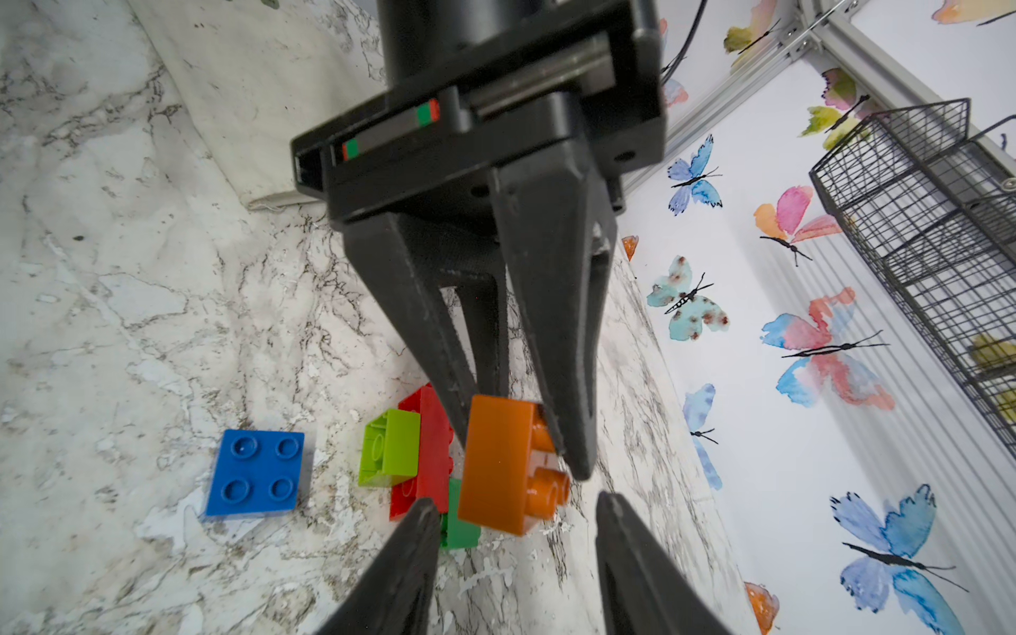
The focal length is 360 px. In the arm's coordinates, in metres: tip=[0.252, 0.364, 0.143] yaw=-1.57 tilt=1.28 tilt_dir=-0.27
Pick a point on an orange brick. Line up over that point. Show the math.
Orange brick: pixel (516, 488)
Going straight down, the gripper lands at: (512, 518)
Gap right in the image ≈ -0.008 m
Gap up in the image ≈ 0.003 m
Image right, in the arm's axes = (cos(yaw), sin(yaw)) = (cos(-1.57), sin(-1.57)) = (0.001, -1.000)
Image up, in the arm's axes = (-sin(yaw), cos(yaw)) = (1.000, 0.001)
Move = gap right * image right + gap up * image up = -0.008 * (0.001, -1.000) + 0.003 * (1.000, 0.001) = (0.003, 0.008) m
Goal = tip + move = (0.252, 0.364) + (0.003, 0.008) = (0.255, 0.372) m
Distance to move = sqrt(0.003^2 + 0.008^2) = 0.009 m
Lined up to begin with (within 0.02 m)? 0.009 < 0.02, so yes
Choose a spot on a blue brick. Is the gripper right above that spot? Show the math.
Blue brick: pixel (255, 481)
Going straight down, the gripper lands at: (512, 518)
Gap right in the image ≈ -0.045 m
Gap up in the image ≈ 0.023 m
Image right, in the arm's axes = (cos(yaw), sin(yaw)) = (cos(-1.57), sin(-1.57)) = (0.001, -1.000)
Image up, in the arm's axes = (-sin(yaw), cos(yaw)) = (1.000, 0.001)
Move = gap right * image right + gap up * image up = -0.045 * (0.001, -1.000) + 0.023 * (1.000, 0.001) = (0.023, 0.045) m
Goal = tip + move = (0.252, 0.364) + (0.023, 0.045) = (0.275, 0.409) m
Distance to move = sqrt(0.023^2 + 0.045^2) = 0.051 m
Lined up (within 0.02 m)? 0.051 >= 0.02, so no
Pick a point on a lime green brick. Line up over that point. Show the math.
Lime green brick: pixel (389, 455)
Going straight down, the gripper lands at: (512, 518)
Gap right in the image ≈ 0.005 m, after correcting for the viewing angle (in raw pixels, the point is left of the landing spot)
Gap up in the image ≈ 0.043 m
Image right, in the arm's axes = (cos(yaw), sin(yaw)) = (cos(-1.57), sin(-1.57)) = (0.001, -1.000)
Image up, in the arm's axes = (-sin(yaw), cos(yaw)) = (1.000, 0.001)
Move = gap right * image right + gap up * image up = 0.005 * (0.001, -1.000) + 0.043 * (1.000, 0.001) = (0.043, -0.005) m
Goal = tip + move = (0.252, 0.364) + (0.043, -0.005) = (0.295, 0.359) m
Distance to move = sqrt(0.043^2 + (-0.005)^2) = 0.043 m
Lined up to begin with (within 0.02 m)? 0.043 >= 0.02, so no
